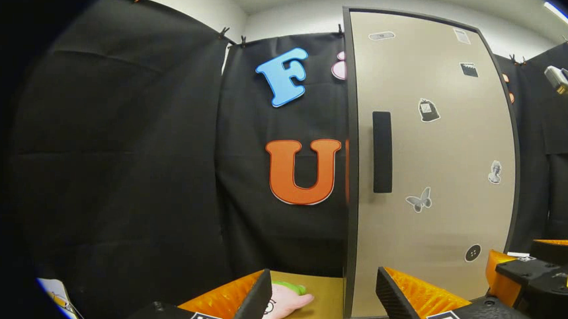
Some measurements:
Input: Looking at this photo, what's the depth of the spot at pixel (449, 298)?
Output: 0.058 meters
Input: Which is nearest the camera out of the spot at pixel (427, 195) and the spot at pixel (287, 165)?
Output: The spot at pixel (427, 195)
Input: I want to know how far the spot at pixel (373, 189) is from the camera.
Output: 0.286 meters
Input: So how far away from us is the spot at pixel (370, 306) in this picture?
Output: 0.280 meters
